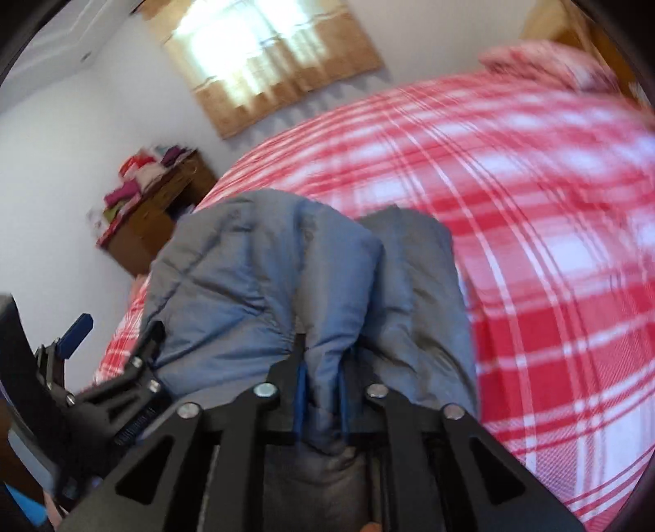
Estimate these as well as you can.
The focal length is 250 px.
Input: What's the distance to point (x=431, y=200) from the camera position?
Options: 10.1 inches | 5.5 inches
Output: 10.1 inches
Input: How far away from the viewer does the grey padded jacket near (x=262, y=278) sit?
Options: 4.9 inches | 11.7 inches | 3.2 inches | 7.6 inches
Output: 4.9 inches
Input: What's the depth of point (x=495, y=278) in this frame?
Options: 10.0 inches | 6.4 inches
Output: 6.4 inches
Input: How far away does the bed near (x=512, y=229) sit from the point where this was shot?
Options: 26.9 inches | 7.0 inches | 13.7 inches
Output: 7.0 inches
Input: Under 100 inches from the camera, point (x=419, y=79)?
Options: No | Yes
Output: Yes
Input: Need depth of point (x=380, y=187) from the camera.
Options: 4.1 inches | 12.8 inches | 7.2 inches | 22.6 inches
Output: 12.8 inches
